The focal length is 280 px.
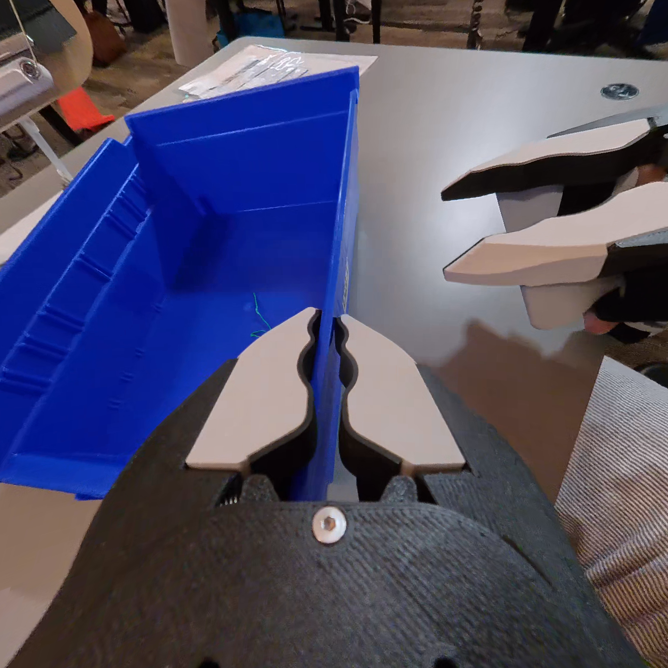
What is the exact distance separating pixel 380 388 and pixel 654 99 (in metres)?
0.481

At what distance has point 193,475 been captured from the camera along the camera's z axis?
6.2 centimetres

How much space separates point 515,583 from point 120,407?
0.897ft

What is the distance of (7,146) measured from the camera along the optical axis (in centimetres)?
233.9

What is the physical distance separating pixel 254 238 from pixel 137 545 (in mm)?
285

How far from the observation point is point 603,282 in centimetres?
12.2

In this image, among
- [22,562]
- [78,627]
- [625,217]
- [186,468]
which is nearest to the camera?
[78,627]

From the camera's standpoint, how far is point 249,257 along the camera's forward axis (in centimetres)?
28.4

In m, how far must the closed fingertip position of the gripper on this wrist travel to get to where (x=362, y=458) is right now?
0.084

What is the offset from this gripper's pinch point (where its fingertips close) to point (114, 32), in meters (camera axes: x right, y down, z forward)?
(-2.244, -3.085, 2.729)

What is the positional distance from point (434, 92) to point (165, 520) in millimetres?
514

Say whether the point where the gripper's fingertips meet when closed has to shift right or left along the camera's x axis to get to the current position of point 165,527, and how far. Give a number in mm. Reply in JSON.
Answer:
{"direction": "left", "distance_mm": 30}

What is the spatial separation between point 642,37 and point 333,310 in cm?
212.3

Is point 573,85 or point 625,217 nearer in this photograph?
point 625,217

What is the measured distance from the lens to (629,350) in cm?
85.3

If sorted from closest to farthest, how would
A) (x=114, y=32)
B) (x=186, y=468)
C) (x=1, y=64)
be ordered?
(x=186, y=468) < (x=1, y=64) < (x=114, y=32)

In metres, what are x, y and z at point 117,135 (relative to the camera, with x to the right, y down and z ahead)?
(-0.359, -0.329, 0.463)

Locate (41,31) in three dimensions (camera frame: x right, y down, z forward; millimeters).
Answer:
(-242, -251, 232)

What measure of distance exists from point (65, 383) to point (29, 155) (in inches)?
130.94

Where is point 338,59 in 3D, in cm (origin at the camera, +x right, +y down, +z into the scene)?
(0.7, -45.9, 46.9)

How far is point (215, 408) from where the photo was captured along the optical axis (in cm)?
7.7

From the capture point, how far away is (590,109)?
313mm

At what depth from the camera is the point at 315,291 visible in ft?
0.817

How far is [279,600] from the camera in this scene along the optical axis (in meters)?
0.042

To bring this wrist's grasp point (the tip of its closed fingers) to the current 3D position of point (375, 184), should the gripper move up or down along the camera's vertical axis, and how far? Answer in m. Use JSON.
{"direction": "up", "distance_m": 0.156}

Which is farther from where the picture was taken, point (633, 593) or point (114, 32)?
point (114, 32)

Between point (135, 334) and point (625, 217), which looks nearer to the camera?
point (625, 217)
